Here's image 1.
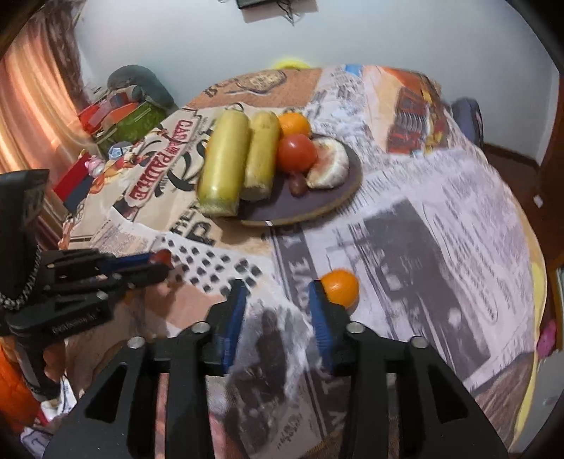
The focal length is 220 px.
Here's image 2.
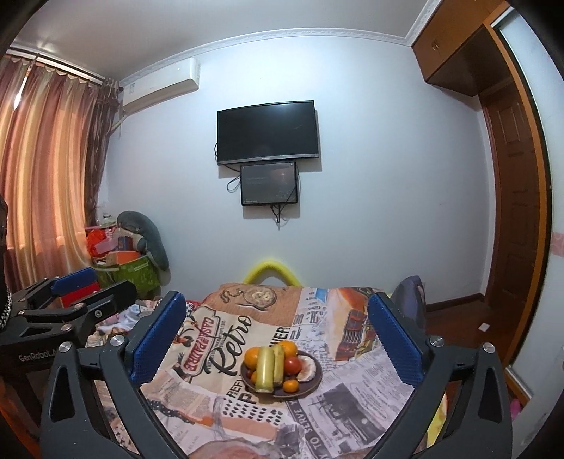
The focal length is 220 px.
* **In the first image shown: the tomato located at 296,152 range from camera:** 22.2 cm.
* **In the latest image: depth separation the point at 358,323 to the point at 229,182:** 95.4 cm.
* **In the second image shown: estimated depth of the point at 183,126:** 156.1 cm.
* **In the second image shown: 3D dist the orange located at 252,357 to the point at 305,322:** 26.7 cm.
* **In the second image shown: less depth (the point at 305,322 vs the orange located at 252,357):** The orange located at 252,357.
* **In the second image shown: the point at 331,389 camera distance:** 38.2 cm.
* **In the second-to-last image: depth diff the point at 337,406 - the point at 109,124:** -89.9 cm.
